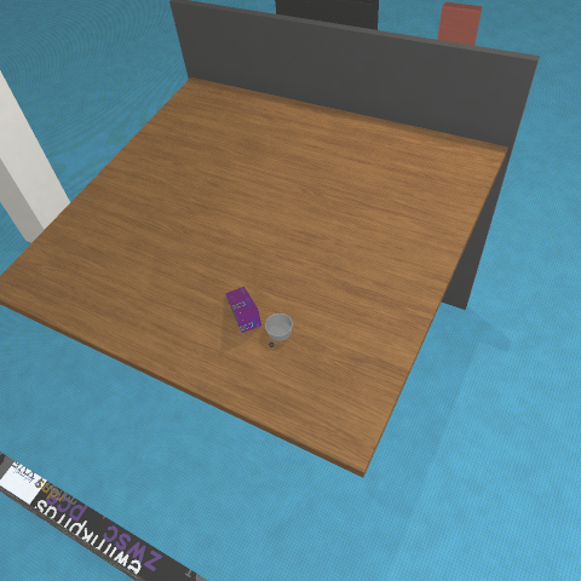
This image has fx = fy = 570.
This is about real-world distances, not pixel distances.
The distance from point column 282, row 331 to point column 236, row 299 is 12.2 centimetres.
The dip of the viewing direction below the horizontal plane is 53 degrees.
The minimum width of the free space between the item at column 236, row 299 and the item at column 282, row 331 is 1.3 centimetres.
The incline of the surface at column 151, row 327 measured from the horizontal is 0 degrees.
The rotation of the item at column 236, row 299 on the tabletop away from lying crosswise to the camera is 68 degrees.
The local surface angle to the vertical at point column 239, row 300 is 62 degrees.
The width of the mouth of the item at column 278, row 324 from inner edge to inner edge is 5.4 centimetres.
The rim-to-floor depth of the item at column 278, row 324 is 2.3 centimetres.
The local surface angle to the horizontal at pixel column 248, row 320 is 89 degrees.
